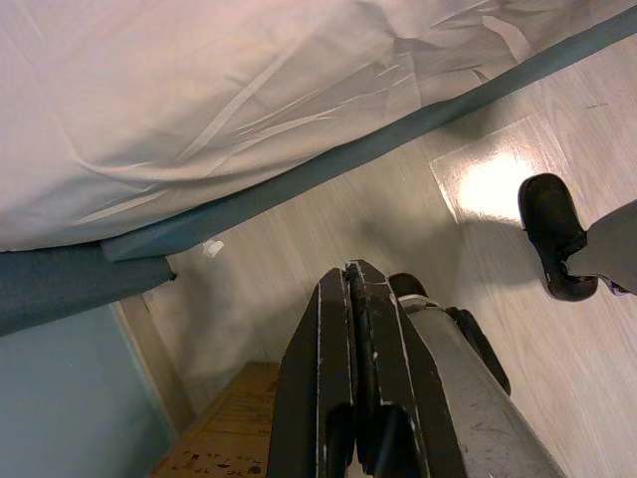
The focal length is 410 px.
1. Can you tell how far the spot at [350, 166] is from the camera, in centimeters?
63.1 centimeters
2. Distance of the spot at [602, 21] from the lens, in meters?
0.400 meters
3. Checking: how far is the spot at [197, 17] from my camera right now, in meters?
0.275 meters
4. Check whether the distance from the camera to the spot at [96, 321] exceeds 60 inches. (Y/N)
N
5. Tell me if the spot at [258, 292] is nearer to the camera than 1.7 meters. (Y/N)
Y
